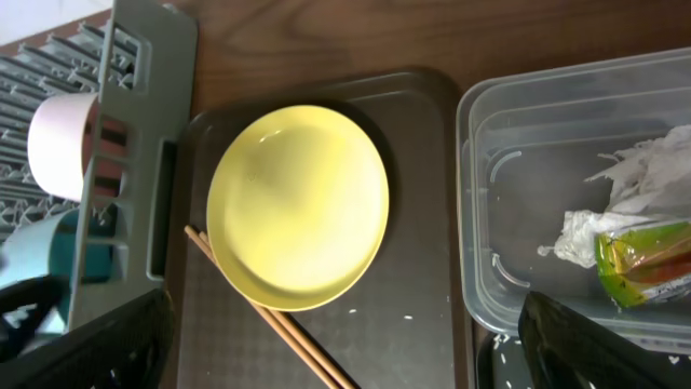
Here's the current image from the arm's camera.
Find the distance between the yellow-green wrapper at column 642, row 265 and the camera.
208 millimeters
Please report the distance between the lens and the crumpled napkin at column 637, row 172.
223 millimeters
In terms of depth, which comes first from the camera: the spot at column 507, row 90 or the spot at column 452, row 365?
the spot at column 507, row 90
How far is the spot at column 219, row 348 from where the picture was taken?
341 millimeters
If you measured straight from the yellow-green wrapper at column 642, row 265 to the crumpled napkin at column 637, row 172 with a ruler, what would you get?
59 millimeters
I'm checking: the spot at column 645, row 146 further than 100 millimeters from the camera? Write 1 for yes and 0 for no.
1
